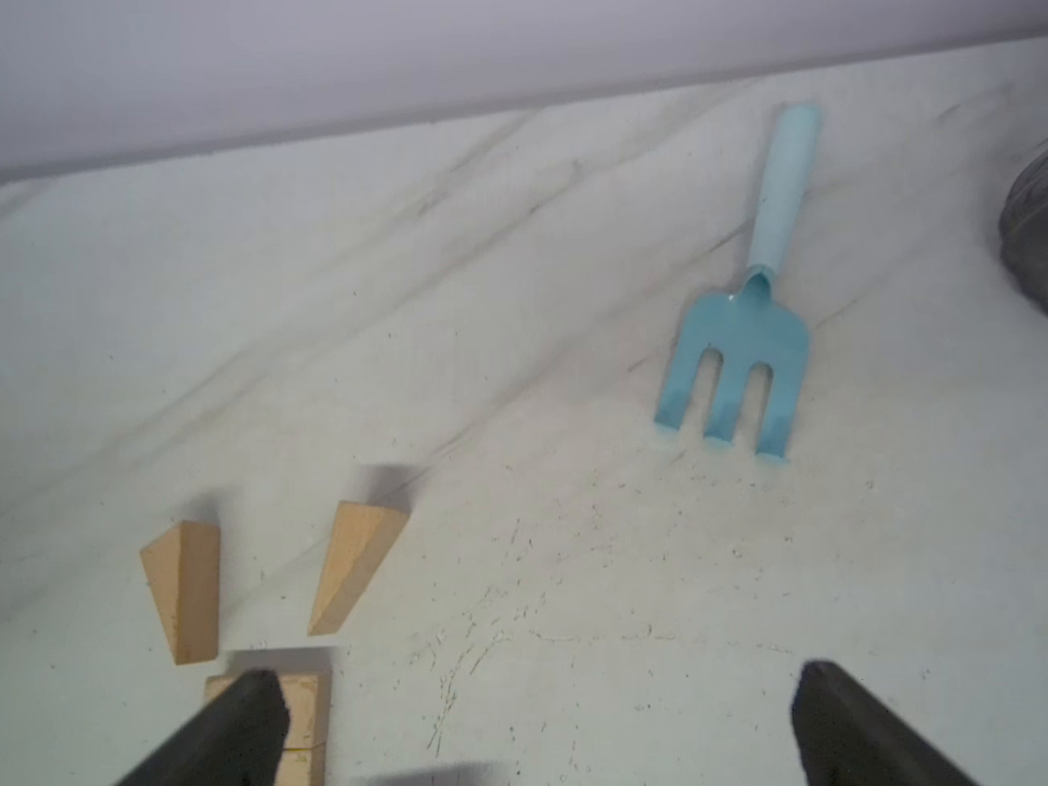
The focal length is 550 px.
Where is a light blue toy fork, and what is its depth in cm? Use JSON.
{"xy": [740, 363], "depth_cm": 29.0}
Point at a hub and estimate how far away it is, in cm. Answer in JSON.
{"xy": [306, 710], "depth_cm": 25.9}
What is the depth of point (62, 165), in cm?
45.0
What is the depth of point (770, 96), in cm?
35.4
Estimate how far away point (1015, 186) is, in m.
0.284
